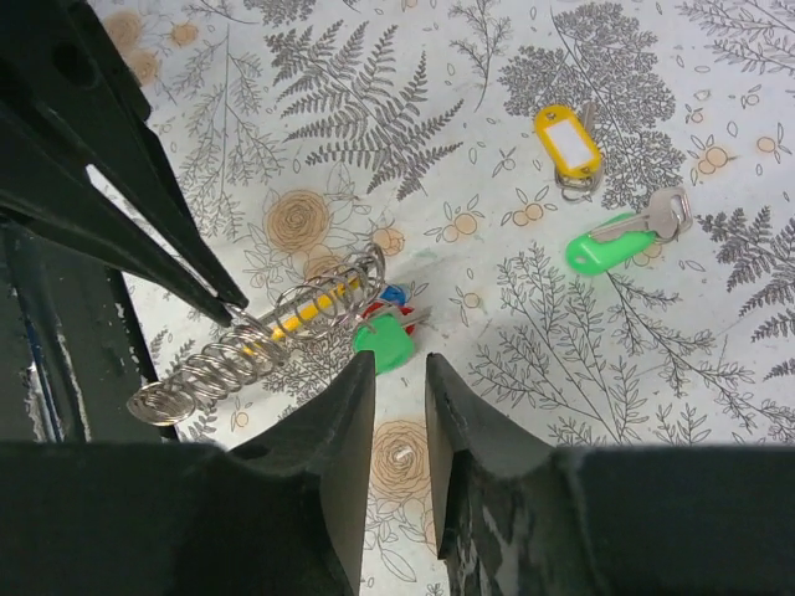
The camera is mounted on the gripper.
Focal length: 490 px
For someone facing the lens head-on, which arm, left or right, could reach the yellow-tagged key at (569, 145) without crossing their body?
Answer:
left
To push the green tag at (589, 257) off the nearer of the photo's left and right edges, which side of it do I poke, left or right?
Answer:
left
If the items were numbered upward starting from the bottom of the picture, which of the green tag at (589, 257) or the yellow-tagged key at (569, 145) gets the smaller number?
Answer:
the green tag
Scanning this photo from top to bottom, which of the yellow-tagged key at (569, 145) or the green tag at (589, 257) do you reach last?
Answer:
the green tag
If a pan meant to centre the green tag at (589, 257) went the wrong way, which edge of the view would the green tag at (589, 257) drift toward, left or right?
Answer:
right
